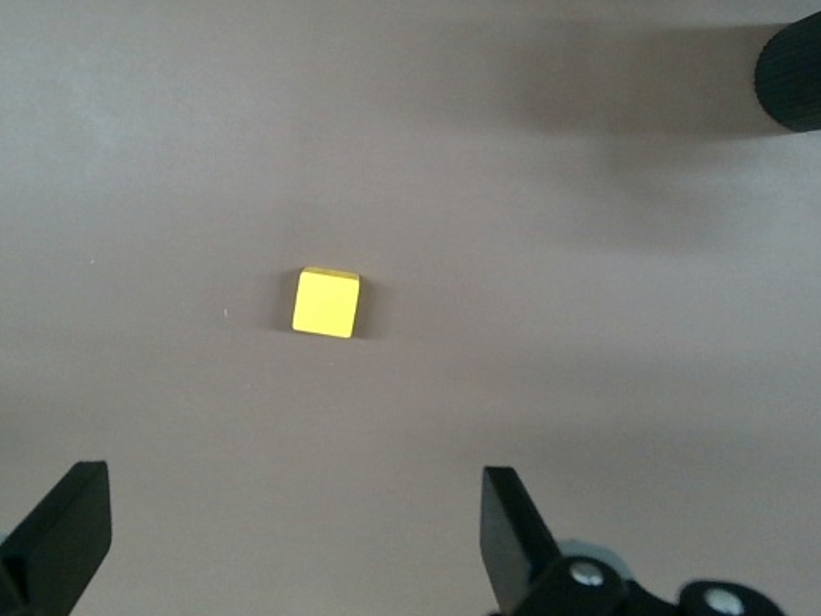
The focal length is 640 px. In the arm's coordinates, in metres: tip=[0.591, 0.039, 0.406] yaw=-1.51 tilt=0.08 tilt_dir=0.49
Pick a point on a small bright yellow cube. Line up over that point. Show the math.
Small bright yellow cube: at (326, 297)
Going straight down, the gripper lands at: (342, 306)
Offset right in the image ≈ -0.013 m
Offset up in the image ≈ 0.008 m
Image right, in the arm's axes = (cos(yaw), sin(yaw)) = (cos(-1.51), sin(-1.51)) = (0.061, -0.998)
Image up, in the arm's axes = (-sin(yaw), cos(yaw)) = (0.998, 0.061)
Move = offset right · image right + offset up · image up = -0.013 · (0.061, -0.998) + 0.008 · (0.998, 0.061) = (0.007, 0.013) m
Target = tip + move = (0.591, 0.039) + (0.007, 0.013) = (0.598, 0.052) m
Distance to move = √(0.007² + 0.013²) = 0.015 m
Lined up before moving (within 0.02 m)? 0.015 < 0.02, so yes
